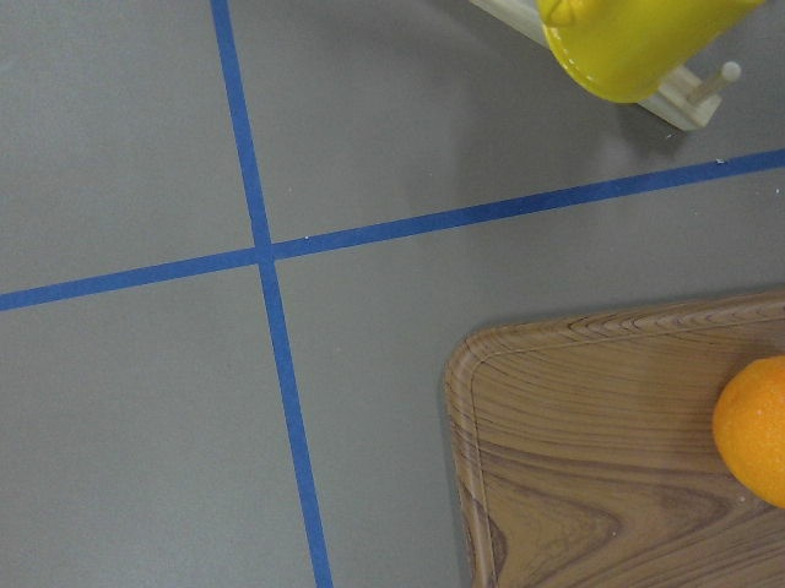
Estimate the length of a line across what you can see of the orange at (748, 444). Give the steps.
Actual span ≈ 5.9 cm
Endpoints: (748, 365), (748, 488)
Span in pixels = 488 - 365 = 123 px
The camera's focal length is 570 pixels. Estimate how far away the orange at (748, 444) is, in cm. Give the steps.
Distance from the camera = focal length · actual span / span in pixels = 570 · 5.9 / 123 = 27.3 cm
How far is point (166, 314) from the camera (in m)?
0.344
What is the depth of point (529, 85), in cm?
32.6
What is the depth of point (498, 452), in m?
0.320
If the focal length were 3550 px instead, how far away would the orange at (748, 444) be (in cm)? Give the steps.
Distance from the camera = focal length · actual span / span in pixels = 3550 · 5.9 / 123 = 170.3 cm
